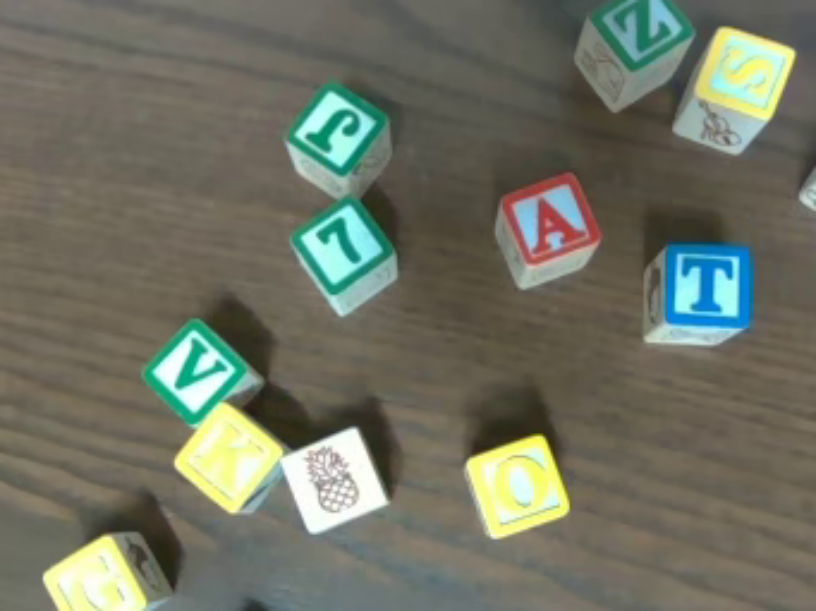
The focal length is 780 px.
[request] If x runs from the photo's left edge rightward, is the yellow-faced cube at pixel (x=513, y=475)'s x minus the blank yellow cube at pixel (x=108, y=585)'s x positive?
[reply] yes
[request] To push the blank yellow cube at pixel (x=108, y=585) off the farther of the photo's left and right edges, which side of it do I poke, right or left?
[reply] left
[request] A graduated filter darkens the photo progressively toward its bottom edge. Which of the yellow-faced cube at pixel (x=513, y=475) or the blank yellow cube at pixel (x=108, y=585) gets darkened more?
[reply] the blank yellow cube
